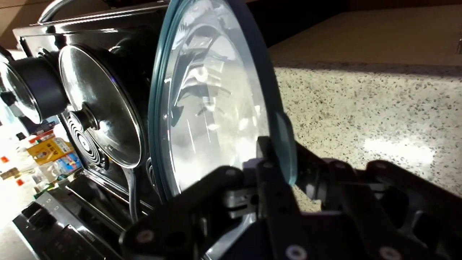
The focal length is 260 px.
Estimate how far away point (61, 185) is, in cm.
108.6
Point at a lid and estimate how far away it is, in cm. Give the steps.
Location: (105, 115)
Endpoints: (65, 46), (133, 167)
Apparent size = sqrt((133 - 65)**2 + (167 - 46)**2) = 139 px
Real size ~ 26.2 cm
Distance from the camera = focal length * real size / apparent size = 260 * 26.2 / 139 = 49.0 cm
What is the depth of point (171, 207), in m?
0.097
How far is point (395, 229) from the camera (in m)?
0.078
